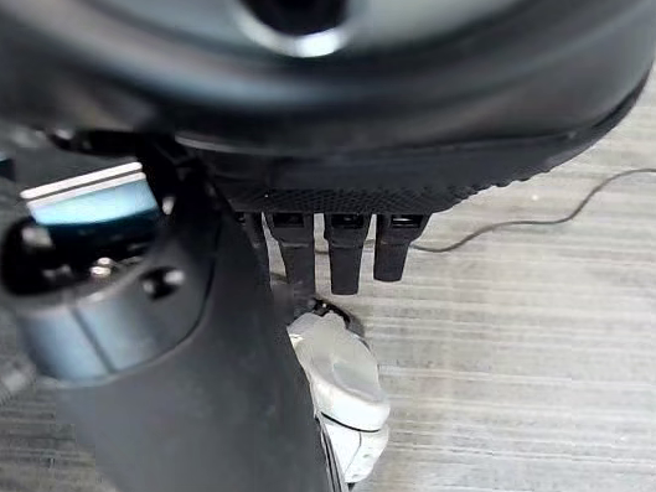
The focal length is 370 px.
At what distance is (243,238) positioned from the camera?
0.227 feet

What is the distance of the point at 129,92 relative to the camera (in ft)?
0.161

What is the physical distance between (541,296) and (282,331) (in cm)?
64.6

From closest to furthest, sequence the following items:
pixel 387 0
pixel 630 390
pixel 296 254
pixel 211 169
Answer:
pixel 387 0, pixel 211 169, pixel 296 254, pixel 630 390

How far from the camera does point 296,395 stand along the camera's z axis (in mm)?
78

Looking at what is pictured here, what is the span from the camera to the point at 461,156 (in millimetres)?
66

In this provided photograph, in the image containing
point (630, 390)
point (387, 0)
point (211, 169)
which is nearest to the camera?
point (387, 0)

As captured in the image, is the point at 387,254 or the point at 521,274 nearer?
the point at 387,254

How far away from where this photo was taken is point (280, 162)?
0.211ft

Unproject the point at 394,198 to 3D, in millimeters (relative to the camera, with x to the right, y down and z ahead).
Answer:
(16, -11, 87)

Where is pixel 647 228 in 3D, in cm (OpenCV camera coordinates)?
(52.8, -2.8, 61.3)

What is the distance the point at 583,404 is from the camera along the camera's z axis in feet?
1.917

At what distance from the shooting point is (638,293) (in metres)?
0.601

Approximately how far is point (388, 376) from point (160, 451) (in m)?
0.587

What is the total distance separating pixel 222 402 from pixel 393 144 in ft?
0.165

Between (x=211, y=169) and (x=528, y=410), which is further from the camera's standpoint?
(x=528, y=410)

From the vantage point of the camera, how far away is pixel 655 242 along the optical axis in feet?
1.999

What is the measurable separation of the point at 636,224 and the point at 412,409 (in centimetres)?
48.0

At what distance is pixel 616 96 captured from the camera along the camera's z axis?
62mm

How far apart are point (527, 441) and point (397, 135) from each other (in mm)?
690

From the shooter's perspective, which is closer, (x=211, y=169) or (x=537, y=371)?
(x=211, y=169)

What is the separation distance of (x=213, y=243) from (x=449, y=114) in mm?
41

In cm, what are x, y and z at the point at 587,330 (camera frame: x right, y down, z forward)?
(42.0, 13.7, 59.9)
